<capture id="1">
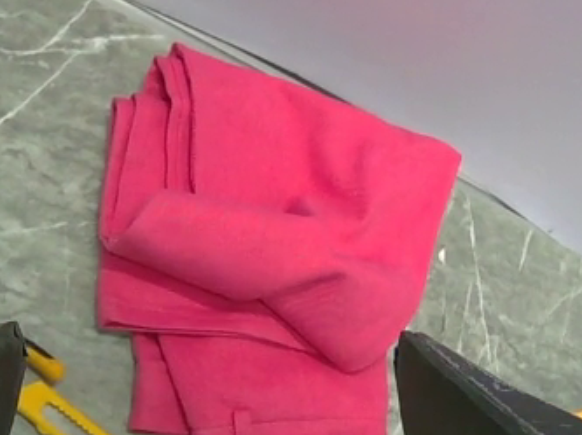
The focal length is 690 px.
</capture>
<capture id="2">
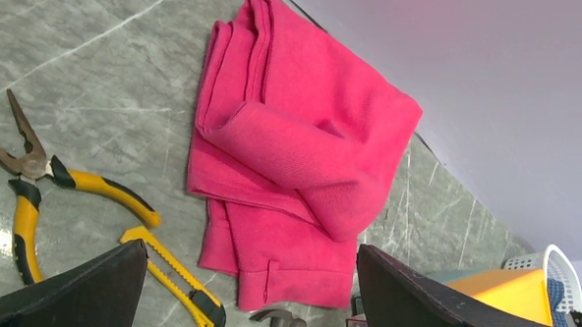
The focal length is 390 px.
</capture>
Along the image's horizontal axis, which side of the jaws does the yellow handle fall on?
Left.

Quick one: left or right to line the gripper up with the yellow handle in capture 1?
Left.

